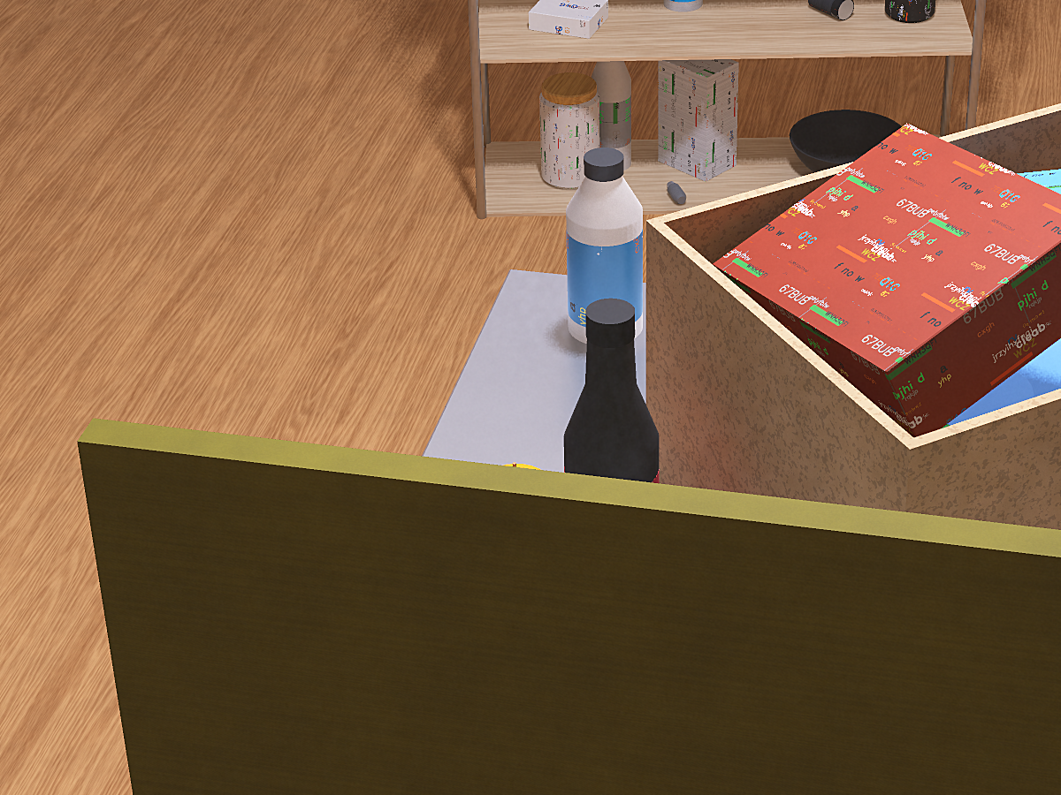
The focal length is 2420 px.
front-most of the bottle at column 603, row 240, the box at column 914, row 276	the box
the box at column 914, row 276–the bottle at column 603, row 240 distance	1.3 feet
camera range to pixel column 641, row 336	6.2 feet
